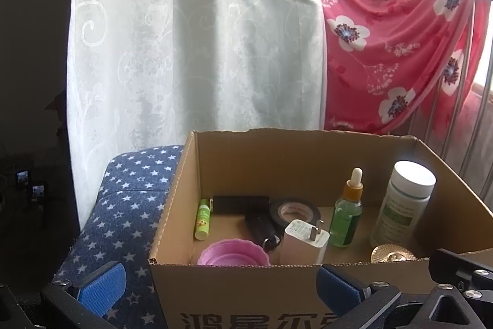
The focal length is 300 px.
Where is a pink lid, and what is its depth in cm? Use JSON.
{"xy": [232, 252], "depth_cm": 31.4}
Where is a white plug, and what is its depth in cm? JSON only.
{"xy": [304, 242], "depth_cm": 27.7}
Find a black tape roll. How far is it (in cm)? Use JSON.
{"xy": [283, 210], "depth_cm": 37.4}
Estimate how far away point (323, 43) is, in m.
1.020
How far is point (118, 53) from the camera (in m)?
0.456
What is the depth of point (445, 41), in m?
0.820
